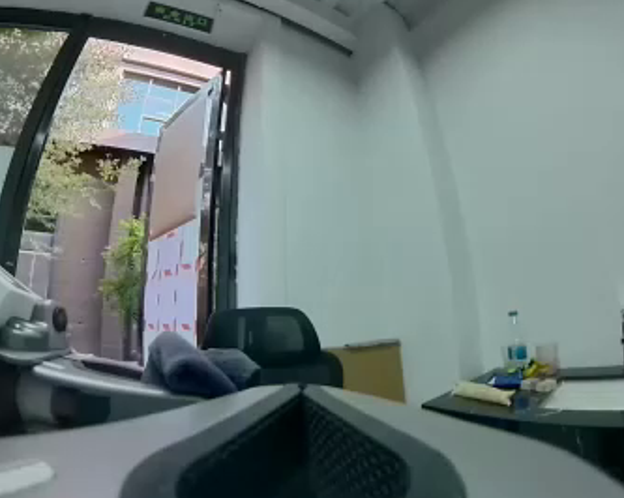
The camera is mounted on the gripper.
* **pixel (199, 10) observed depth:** 109.2 cm
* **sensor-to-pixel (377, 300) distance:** 116.5 cm
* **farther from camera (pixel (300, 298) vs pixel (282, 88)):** Pixel (282, 88)
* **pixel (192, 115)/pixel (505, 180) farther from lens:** Pixel (192, 115)
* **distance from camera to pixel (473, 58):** 110.6 cm
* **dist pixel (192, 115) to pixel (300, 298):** 133.3 cm
